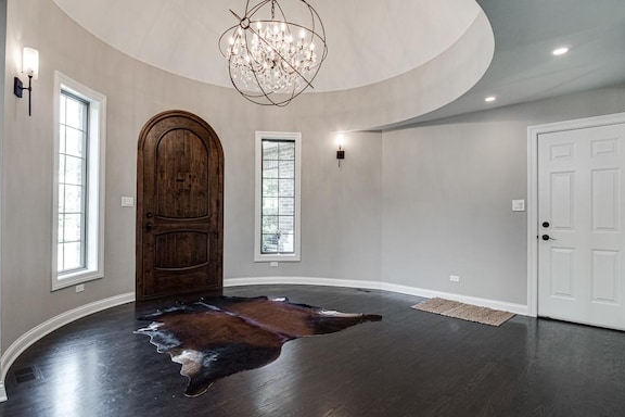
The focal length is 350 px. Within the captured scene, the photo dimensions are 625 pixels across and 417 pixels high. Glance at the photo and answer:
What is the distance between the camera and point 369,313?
4.07 metres

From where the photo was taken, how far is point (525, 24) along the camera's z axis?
2.40m

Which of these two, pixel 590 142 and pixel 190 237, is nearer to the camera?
pixel 590 142

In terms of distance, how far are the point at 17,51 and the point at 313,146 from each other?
3.67 meters

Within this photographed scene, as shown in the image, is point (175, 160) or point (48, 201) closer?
point (48, 201)

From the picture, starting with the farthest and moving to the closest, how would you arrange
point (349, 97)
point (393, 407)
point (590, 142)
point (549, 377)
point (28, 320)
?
point (349, 97)
point (590, 142)
point (28, 320)
point (549, 377)
point (393, 407)

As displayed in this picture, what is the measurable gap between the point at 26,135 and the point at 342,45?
4031 mm

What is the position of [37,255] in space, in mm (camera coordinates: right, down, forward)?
(-2472, 426, 3202)

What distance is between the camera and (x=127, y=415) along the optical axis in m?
2.00

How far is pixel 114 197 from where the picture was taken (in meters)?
4.32

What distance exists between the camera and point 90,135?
4.10 meters

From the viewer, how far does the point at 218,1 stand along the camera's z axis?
4737 millimetres

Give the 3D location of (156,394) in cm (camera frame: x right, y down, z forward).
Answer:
(-98, 118, 222)

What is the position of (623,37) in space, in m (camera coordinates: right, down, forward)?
(2.27, -1.24, 2.54)

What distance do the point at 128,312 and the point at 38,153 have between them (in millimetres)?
1906

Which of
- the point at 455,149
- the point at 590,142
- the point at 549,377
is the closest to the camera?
the point at 549,377

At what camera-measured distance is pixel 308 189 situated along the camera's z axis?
221 inches

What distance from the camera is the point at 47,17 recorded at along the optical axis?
10.9 feet

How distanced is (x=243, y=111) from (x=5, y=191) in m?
3.44

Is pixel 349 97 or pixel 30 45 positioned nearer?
pixel 30 45

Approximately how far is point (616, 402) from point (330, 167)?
4250 mm

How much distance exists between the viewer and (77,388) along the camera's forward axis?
2.30m

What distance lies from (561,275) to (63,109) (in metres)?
5.64
